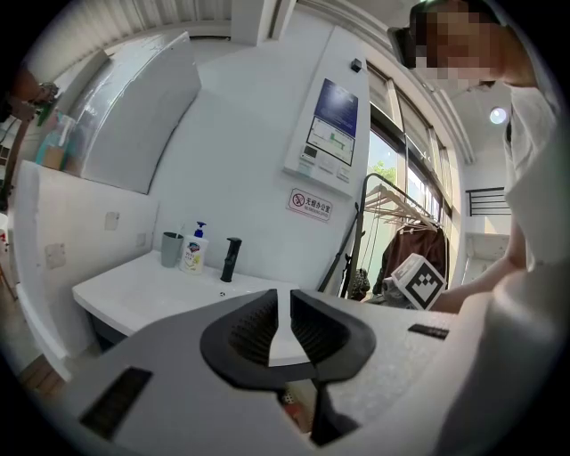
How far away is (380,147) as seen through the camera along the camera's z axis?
4.696 feet

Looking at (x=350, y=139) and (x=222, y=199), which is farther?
(x=350, y=139)

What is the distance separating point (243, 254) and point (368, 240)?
1.088 m

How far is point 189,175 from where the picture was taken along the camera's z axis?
1.766 ft

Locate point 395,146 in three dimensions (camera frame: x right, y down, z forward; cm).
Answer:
(160.7, -114.3, 145.1)

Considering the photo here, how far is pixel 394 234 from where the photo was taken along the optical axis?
1.173 m

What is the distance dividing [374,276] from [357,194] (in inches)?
37.32

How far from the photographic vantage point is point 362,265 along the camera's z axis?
1.118 meters

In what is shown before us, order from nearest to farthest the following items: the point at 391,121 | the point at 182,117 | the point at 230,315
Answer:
the point at 230,315, the point at 182,117, the point at 391,121

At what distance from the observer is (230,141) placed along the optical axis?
58.5cm

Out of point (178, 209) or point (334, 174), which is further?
point (334, 174)

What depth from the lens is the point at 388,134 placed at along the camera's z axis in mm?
1348

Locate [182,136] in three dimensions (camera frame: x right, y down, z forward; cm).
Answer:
(-52.6, -45.4, 51.4)

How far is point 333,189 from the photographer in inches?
27.70

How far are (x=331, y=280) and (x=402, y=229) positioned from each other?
3.064 feet

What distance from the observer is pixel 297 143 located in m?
0.637

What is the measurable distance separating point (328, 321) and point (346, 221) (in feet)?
2.605
